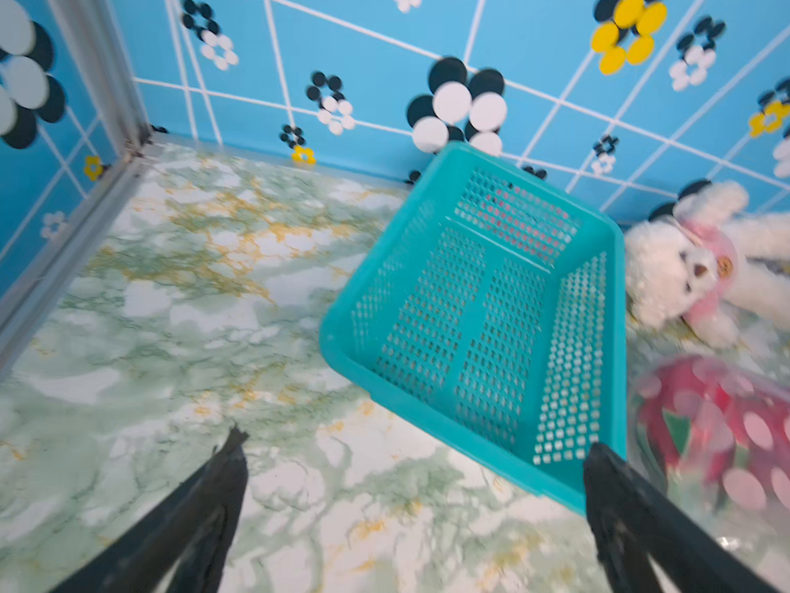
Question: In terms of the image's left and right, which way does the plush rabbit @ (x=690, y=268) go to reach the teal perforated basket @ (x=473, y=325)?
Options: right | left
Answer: left

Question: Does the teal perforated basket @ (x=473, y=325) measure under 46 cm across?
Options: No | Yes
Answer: Yes

